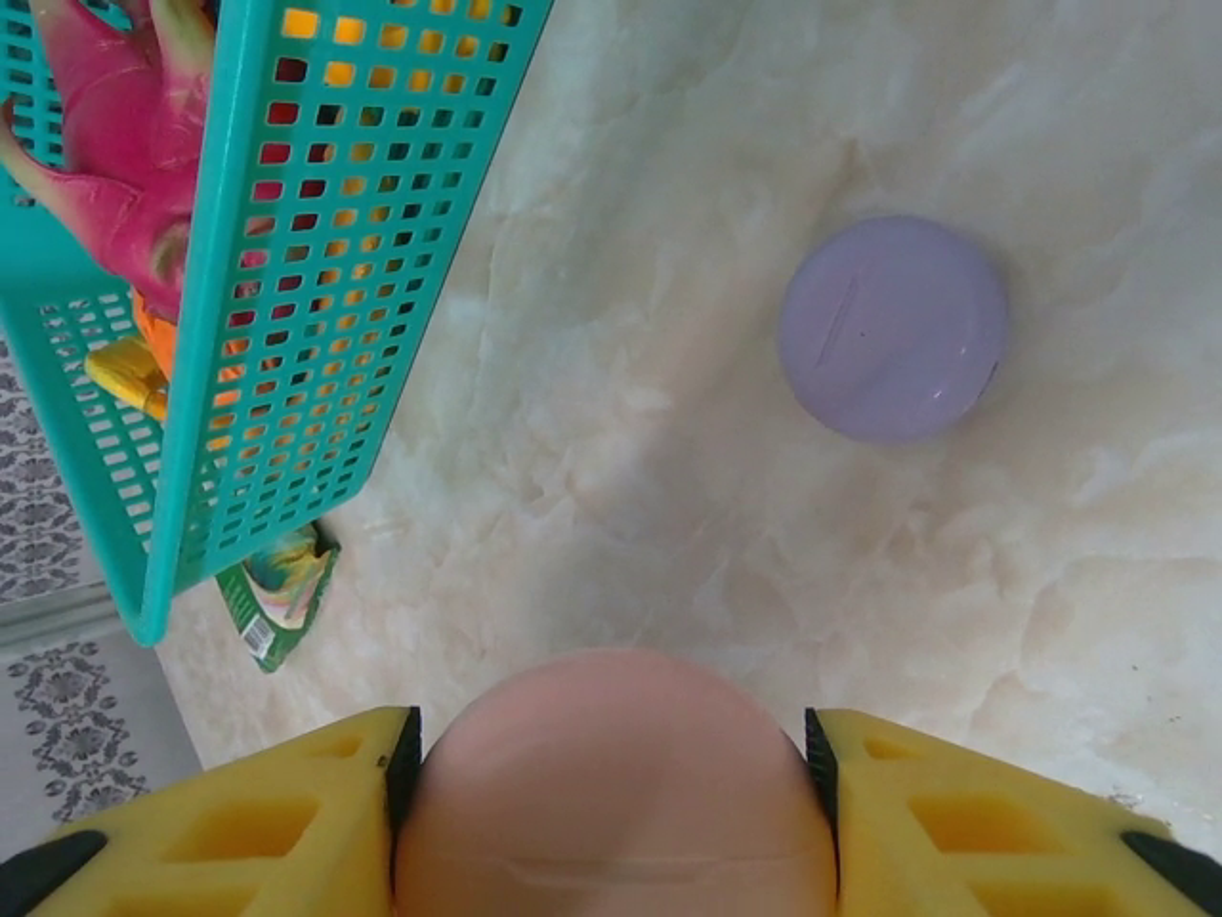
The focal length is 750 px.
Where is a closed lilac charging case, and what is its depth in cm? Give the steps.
Position in the image: (894, 323)
Endpoints: (779, 329), (1007, 329)
Apparent span = 1007 - 779 = 228 px
Actual span: about 4.8 cm
Depth = focal length * actual span / apparent span = 750 * 4.8 / 228 = 15.8 cm
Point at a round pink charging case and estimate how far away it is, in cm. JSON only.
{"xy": [611, 803], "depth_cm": 7.4}
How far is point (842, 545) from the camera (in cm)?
19.5
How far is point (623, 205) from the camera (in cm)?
22.5
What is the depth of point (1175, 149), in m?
0.135
